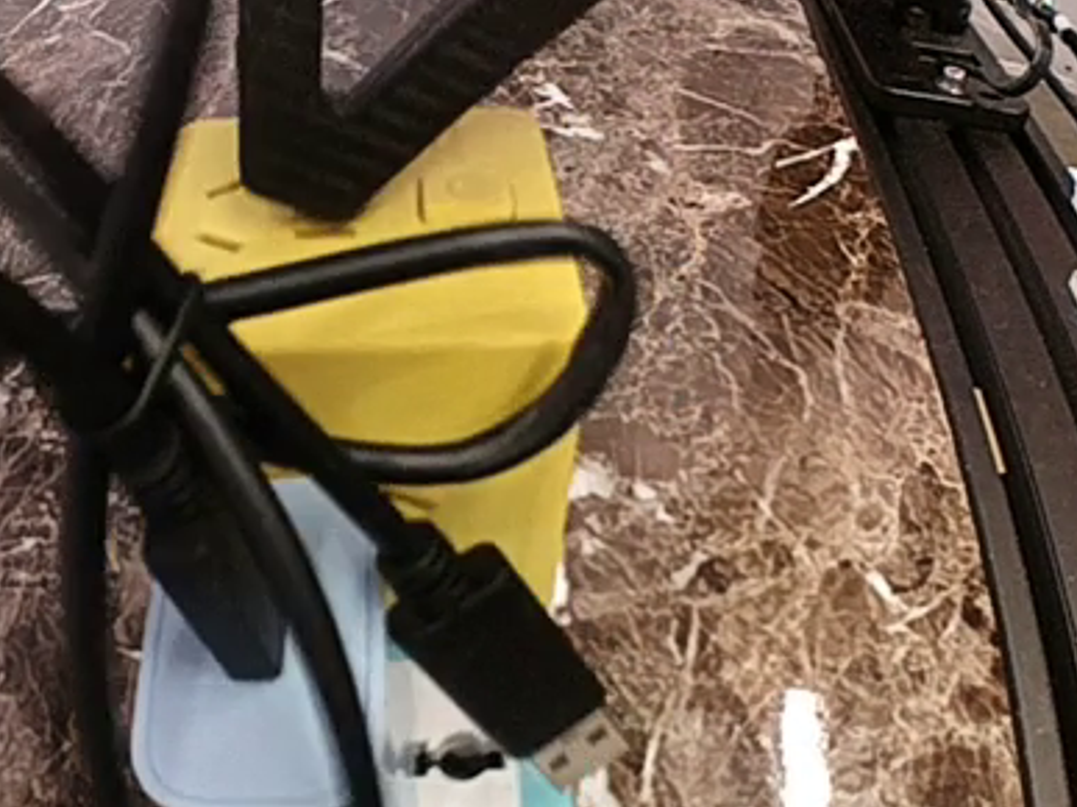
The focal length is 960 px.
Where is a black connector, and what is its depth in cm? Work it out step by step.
Pixel: (466, 619)
Opposite edges: (452, 700), (547, 610)
Span in the image = √((547 − 452)² + (700 − 610)²) = 131 px
Real span ≈ 1.4 cm
Distance from the camera = focal length × real span / span in the image = 960 × 1.4 / 131 = 10.3 cm
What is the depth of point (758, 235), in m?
0.267
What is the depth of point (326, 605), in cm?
8.0
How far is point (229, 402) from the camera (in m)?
0.084
